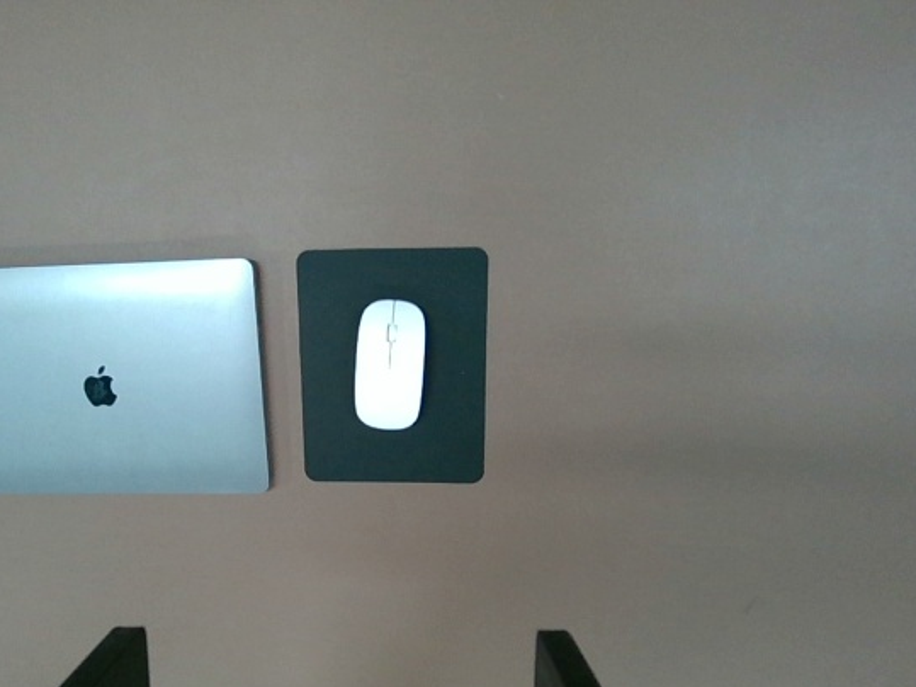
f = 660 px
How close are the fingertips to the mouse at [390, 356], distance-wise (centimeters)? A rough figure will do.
42
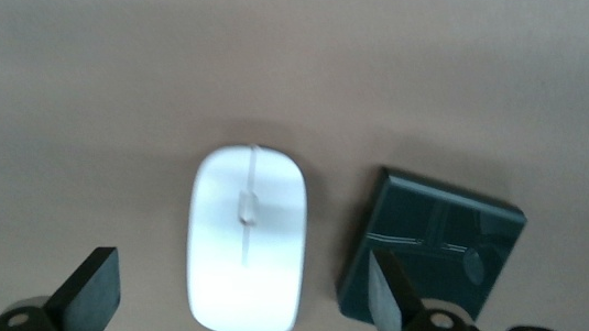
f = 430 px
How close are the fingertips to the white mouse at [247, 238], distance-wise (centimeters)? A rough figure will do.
4
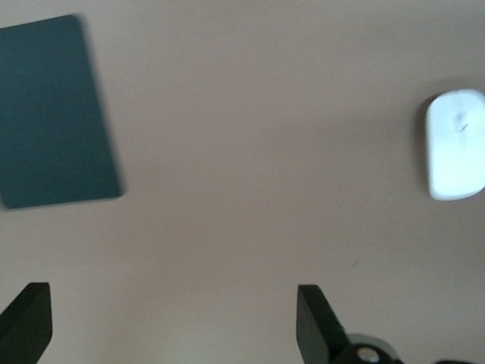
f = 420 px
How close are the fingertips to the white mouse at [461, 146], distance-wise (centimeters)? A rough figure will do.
37
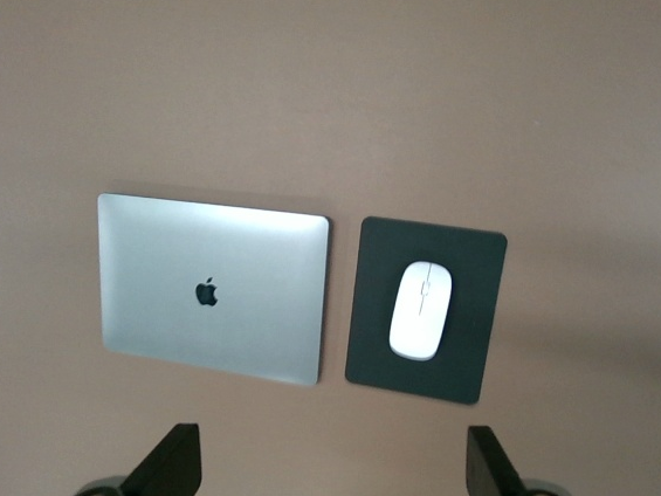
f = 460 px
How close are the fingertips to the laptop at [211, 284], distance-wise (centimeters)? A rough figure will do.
44
